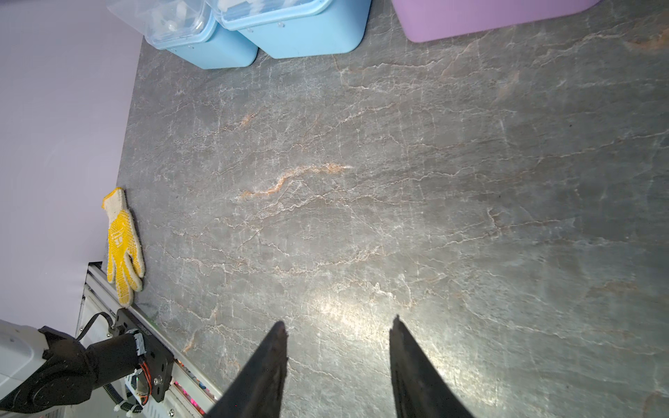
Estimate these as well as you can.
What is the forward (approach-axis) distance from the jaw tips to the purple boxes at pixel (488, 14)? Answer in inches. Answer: roughly 6.1 inches
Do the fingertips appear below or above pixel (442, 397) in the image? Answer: above
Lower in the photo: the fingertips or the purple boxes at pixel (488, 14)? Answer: the fingertips
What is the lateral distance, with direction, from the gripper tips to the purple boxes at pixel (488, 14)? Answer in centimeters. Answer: right by 11.4 centimeters
